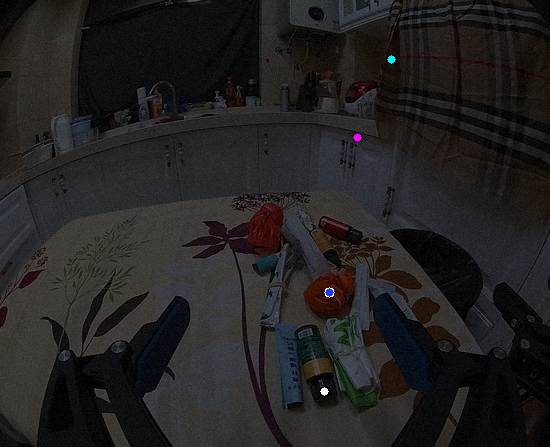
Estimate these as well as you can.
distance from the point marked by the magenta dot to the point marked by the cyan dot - 0.399 metres
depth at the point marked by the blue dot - 0.204 metres
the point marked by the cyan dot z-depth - 0.503 metres
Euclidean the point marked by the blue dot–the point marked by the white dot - 0.094 metres
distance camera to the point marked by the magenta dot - 0.869 metres
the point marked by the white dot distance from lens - 0.132 metres
